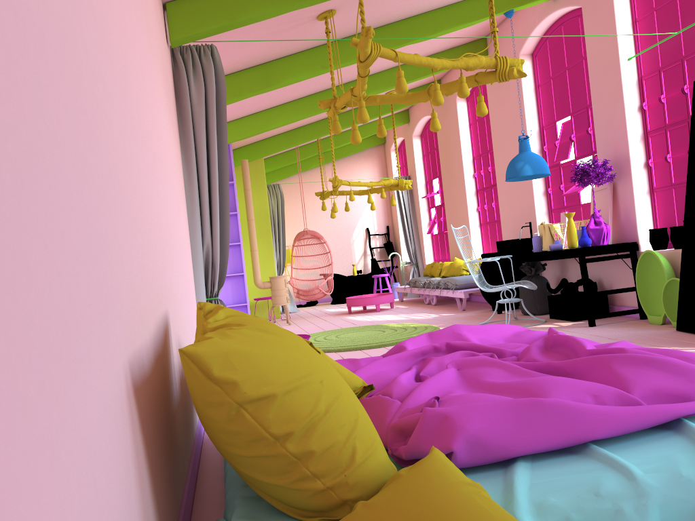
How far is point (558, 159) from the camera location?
25.8 ft

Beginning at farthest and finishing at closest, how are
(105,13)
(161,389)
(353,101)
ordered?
1. (353,101)
2. (161,389)
3. (105,13)

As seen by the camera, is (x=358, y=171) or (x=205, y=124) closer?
(x=205, y=124)

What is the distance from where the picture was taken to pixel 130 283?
5.23ft

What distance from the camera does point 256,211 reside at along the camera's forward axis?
1145 centimetres

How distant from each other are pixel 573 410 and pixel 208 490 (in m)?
1.57

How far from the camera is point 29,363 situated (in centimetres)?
75

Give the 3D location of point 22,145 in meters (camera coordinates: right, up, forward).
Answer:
(-0.44, 0.17, 0.82)

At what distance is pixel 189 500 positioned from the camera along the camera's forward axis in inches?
93.3

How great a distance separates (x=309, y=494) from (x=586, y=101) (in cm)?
691

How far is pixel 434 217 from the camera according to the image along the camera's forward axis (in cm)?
1307

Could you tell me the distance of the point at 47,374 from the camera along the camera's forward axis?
0.82m

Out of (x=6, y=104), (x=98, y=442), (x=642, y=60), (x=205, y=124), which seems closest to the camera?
(x=6, y=104)

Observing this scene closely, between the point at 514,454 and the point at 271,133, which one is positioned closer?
the point at 514,454

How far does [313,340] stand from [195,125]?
331cm

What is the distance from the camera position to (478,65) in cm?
492

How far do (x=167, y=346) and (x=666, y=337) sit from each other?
4.39 metres

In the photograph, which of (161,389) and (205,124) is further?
(205,124)

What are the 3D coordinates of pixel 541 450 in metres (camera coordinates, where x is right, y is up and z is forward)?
(0.61, -0.58, 1.89)

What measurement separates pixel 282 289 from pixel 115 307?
8.66m

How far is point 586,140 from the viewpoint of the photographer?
736 cm

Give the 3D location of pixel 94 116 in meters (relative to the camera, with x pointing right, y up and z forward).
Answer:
(-0.57, 0.34, 1.35)

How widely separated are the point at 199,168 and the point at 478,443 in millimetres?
3464
